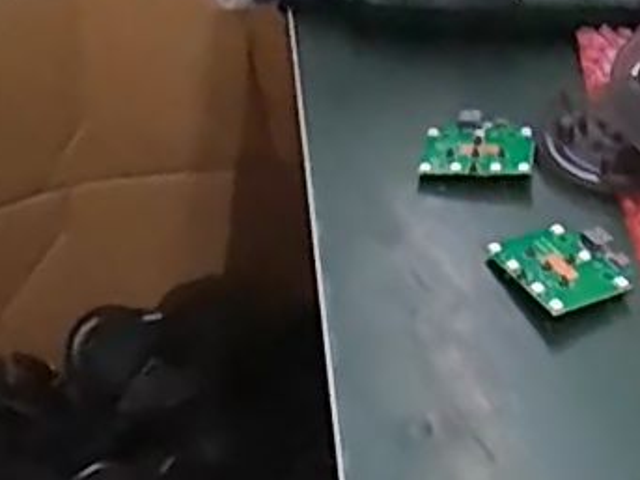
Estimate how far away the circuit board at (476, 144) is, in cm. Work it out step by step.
Edges: (421, 146), (535, 146)
Actual span ≈ 6.1 cm
Span in the image = 535 - 421 = 114 px
Focal length ≈ 1060 px
Depth = focal length * actual span / span in the image = 1060 * 6.1 / 114 = 56.7 cm
